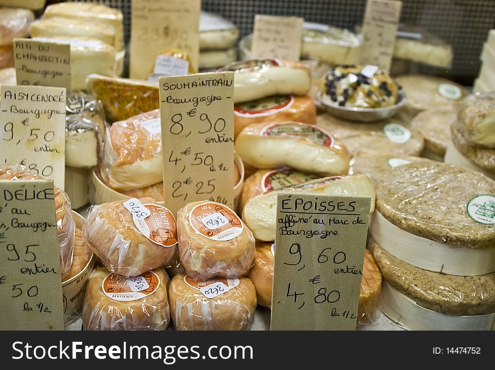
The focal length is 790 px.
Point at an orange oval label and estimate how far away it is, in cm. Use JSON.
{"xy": [130, 286], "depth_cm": 48.1}
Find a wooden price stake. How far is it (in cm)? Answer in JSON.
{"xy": [198, 138], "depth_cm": 52.2}
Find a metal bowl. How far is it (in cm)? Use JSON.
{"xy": [361, 112], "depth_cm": 70.3}
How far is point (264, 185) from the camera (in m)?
0.565
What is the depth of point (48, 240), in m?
0.429
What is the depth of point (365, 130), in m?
0.716
